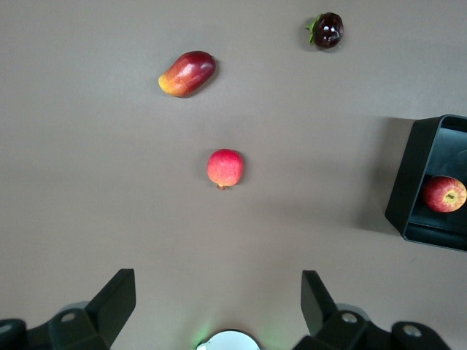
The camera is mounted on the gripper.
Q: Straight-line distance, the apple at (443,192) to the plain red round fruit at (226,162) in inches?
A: 17.0 inches.
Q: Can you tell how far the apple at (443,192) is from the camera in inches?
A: 21.7 inches.
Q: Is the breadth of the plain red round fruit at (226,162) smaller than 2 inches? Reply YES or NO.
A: NO.
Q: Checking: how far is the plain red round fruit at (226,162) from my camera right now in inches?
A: 22.5 inches.
